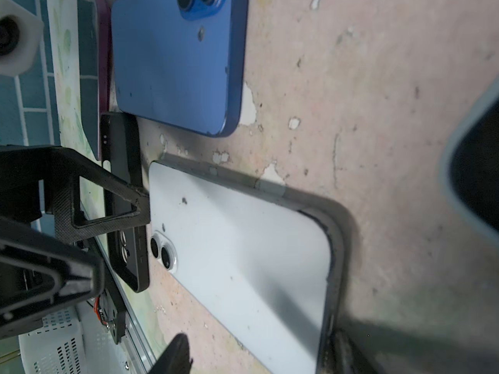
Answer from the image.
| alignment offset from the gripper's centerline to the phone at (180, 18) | 3.4 cm to the left, 10.3 cm up. |
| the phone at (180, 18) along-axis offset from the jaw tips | 8.8 cm. |
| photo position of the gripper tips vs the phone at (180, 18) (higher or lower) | Lower. |
